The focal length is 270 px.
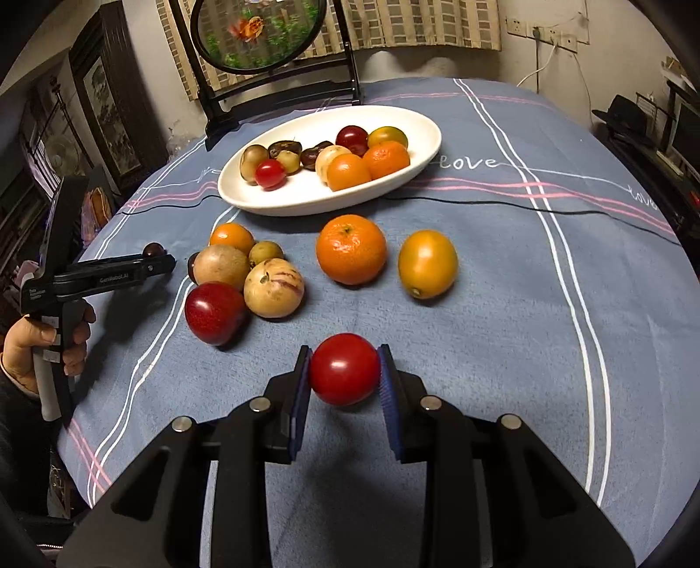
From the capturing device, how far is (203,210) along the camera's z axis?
287mm

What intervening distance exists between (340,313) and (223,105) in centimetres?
146.5

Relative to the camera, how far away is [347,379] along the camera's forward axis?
0.103 m

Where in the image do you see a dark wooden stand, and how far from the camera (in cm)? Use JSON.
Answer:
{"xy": [278, 102], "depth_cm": 47.0}

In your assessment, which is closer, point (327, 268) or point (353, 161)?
point (327, 268)

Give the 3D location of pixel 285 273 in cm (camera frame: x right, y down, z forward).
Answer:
(-3.7, -0.7, 16.0)

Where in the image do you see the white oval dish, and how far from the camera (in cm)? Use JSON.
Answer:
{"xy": [306, 206], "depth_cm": 19.5}

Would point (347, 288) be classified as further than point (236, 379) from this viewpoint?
Yes

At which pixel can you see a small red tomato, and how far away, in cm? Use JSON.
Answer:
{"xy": [344, 369], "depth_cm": 10.4}

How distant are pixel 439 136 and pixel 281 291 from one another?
0.212 metres

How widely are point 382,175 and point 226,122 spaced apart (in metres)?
0.518

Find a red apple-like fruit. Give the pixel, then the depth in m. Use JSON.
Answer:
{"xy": [215, 313], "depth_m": 0.145}

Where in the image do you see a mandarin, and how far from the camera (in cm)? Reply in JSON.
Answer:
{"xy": [351, 249], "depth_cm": 15.7}

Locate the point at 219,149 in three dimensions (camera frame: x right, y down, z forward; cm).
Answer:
(-24.3, -26.1, 42.8)

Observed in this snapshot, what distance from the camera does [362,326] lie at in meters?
0.157

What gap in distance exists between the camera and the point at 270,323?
171 millimetres

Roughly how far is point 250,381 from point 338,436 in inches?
2.45

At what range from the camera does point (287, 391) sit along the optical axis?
8.5cm

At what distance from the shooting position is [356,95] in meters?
0.409

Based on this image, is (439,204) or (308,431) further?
(439,204)

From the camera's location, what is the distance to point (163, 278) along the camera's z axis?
22.9 centimetres

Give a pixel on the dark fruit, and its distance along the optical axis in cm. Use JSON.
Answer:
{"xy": [154, 250], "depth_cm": 24.1}

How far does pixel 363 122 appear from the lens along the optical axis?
0.326 meters
